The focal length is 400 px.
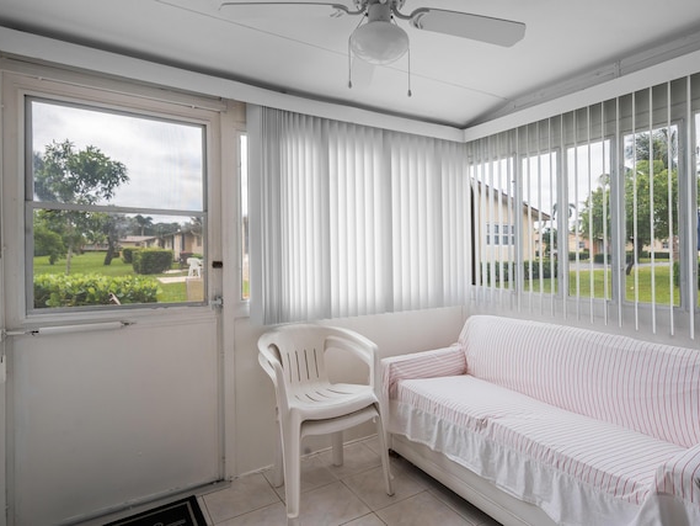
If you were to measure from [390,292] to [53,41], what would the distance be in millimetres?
2414

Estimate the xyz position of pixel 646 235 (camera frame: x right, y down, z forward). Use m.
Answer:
(1.68, -0.15, 2.24)

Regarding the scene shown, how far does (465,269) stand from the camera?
344cm

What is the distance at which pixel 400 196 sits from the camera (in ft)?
10.2

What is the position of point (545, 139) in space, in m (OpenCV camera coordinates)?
(1.38, -0.87, 2.82)

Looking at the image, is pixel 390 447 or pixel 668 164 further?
pixel 390 447

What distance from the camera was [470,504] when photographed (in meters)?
2.23

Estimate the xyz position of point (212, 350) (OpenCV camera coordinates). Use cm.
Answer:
(-85, 54, 250)

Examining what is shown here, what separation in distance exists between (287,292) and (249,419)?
84 centimetres

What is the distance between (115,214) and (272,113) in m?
1.11

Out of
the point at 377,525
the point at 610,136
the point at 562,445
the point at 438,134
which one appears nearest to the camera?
the point at 562,445

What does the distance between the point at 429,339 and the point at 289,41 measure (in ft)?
7.85

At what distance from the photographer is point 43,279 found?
2117 mm

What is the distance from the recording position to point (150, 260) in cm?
238

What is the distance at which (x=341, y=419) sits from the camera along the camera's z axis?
2.18 metres

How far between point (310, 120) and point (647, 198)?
6.85 ft

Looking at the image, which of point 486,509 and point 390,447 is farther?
point 390,447

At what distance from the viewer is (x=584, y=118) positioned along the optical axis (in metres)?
2.55

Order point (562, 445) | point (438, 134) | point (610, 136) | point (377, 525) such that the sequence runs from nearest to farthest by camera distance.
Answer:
point (562, 445), point (377, 525), point (610, 136), point (438, 134)

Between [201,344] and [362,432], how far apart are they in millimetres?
1387

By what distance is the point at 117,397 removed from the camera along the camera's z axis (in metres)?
2.24

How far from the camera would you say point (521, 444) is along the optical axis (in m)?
1.82
